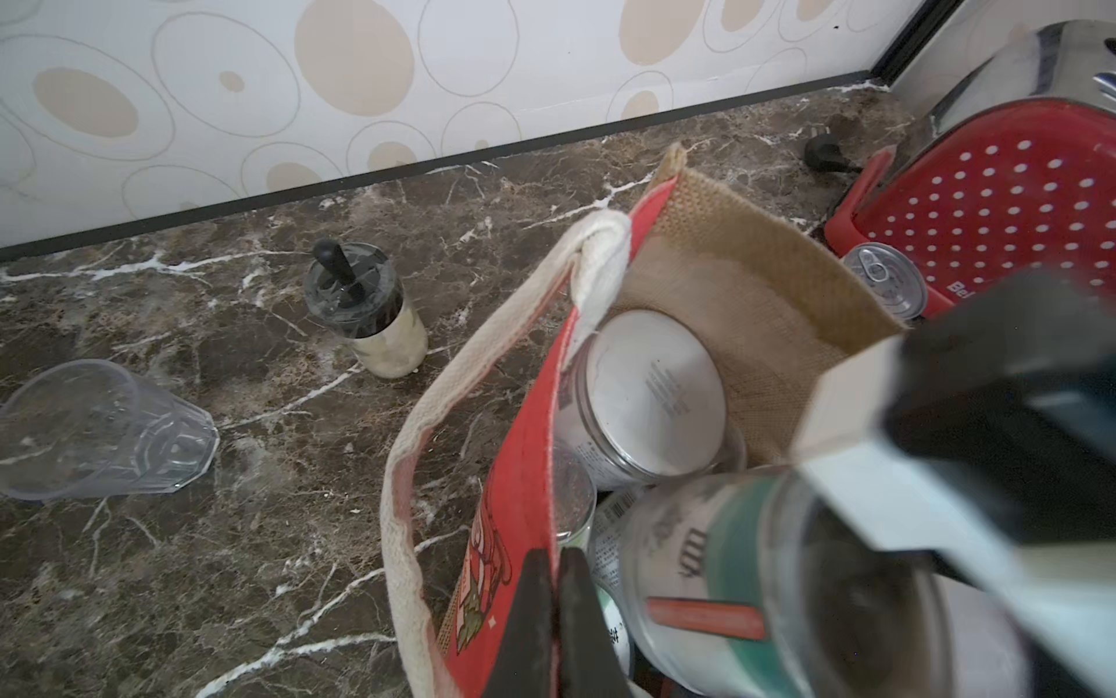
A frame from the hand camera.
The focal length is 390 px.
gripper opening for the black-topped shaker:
58 millimetres.
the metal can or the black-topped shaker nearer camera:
The black-topped shaker.
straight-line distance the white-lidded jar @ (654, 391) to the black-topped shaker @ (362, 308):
203 millimetres.
